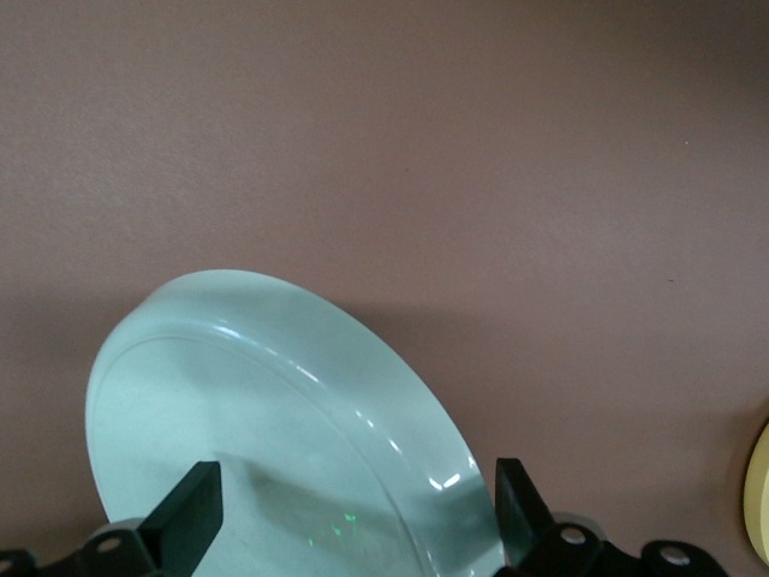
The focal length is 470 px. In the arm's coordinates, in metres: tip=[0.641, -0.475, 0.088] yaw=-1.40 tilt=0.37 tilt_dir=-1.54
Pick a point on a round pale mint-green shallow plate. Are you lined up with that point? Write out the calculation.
Round pale mint-green shallow plate: at (351, 475)
Going straight down, the gripper lands at: (359, 469)
Error right in the picture: about -0.013 m
Error up in the picture: about 0.019 m
Picture right, in the arm's axes = (cos(yaw), sin(yaw)) = (cos(-1.40), sin(-1.40)) = (0.170, -0.985)
Picture up, in the arm's axes = (-sin(yaw), cos(yaw)) = (0.985, 0.170)
Move = error right * picture right + error up * picture up = -0.013 * (0.170, -0.985) + 0.019 * (0.985, 0.170) = (0.017, 0.016) m
Goal = tip + move = (0.641, -0.475) + (0.017, 0.016) = (0.658, -0.459) m
Length of the move = sqrt(0.017^2 + 0.016^2) = 0.023 m
Lined up (within 0.02 m)? 0.023 >= 0.02, so no
